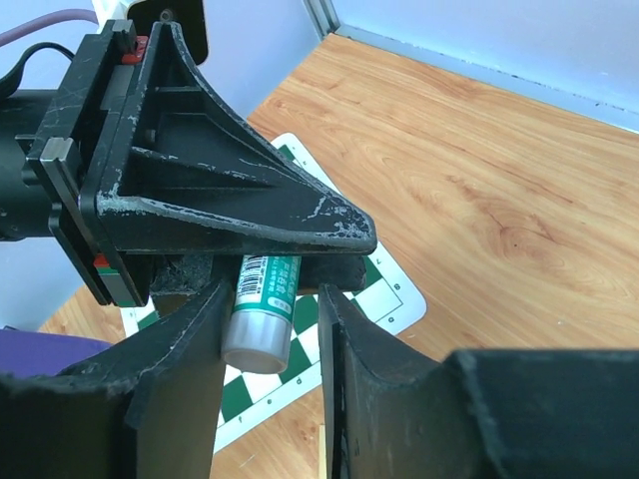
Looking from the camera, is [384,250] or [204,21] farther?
[384,250]

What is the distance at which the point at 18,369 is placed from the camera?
408mm

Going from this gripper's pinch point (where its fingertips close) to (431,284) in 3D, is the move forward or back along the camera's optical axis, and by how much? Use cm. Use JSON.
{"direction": "forward", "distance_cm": 28.7}

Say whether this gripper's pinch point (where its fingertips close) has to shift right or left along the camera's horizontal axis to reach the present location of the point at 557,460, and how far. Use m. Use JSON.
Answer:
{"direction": "right", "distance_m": 0.032}

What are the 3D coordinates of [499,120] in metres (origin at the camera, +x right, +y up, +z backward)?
(0.205, 0.136, -0.501)

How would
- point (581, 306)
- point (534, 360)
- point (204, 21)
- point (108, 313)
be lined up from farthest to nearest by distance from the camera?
point (108, 313)
point (581, 306)
point (204, 21)
point (534, 360)

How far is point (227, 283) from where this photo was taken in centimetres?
14.4

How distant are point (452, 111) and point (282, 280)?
469 mm

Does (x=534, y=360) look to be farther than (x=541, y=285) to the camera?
No

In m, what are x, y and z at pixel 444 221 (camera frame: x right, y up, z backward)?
(0.132, 0.020, -0.465)

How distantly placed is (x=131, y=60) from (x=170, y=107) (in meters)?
0.03

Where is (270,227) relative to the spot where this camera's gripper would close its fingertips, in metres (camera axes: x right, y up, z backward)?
(0.001, 0.021, 0.021)

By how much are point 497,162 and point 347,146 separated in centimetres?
18.4

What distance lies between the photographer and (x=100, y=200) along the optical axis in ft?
0.36

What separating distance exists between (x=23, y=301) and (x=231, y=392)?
16.61 inches

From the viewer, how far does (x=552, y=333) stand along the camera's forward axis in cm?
37.8

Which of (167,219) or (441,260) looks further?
(441,260)

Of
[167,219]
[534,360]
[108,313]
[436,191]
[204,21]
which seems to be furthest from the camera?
[108,313]

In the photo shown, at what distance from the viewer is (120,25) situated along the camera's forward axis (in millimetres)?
156

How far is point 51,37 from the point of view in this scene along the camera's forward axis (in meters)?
0.49

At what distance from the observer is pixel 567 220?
41.9 centimetres

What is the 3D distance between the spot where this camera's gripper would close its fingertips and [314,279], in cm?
1.5

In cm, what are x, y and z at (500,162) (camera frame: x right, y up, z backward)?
(19.4, 8.3, -47.4)

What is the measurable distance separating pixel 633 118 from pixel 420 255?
25.2 cm

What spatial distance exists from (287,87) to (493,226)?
1.299 feet

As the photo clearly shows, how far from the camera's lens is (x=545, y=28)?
1.489ft

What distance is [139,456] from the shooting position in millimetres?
60
